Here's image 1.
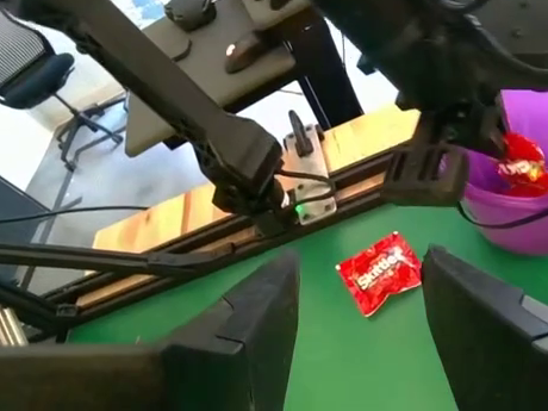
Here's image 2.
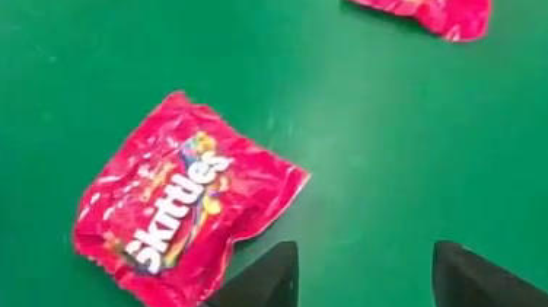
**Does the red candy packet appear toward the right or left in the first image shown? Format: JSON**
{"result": "right"}

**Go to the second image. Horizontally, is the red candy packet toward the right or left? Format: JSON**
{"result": "left"}

